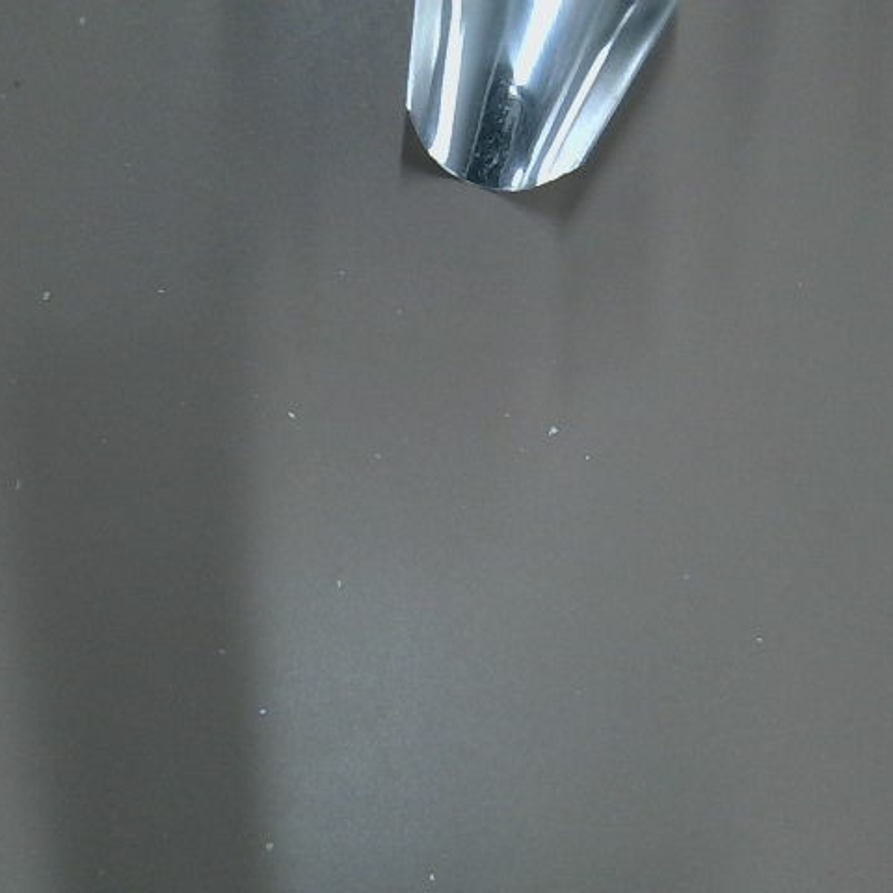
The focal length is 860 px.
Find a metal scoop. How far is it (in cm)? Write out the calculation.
Pixel: (529, 84)
Edges: (406, 95), (624, 95)
Size in pixels = 624 - 406 = 218 px
Actual size ≈ 8.0 cm
Distance = focal length × actual size / size in pixels = 860 × 8.0 / 218 = 31.6 cm
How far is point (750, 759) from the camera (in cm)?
35.0
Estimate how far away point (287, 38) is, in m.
0.32
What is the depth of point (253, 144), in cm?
32.6
